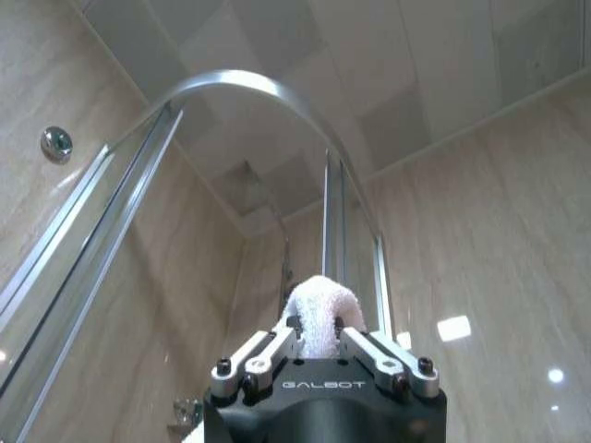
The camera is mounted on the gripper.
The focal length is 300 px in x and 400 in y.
Along the viewing direction, how far away is pixel (174, 153)? Round it. 1.42 m
Along the viewing direction, how far away is pixel (437, 53)? Round it. 1.12 m
Along the viewing direction, how far away is pixel (481, 153)? Round it. 1.18 m
Along the viewing direction, how far away is pixel (351, 87)? Round it. 1.22 m
Along the viewing direction, how far away is pixel (51, 230)? Round it. 0.88 m
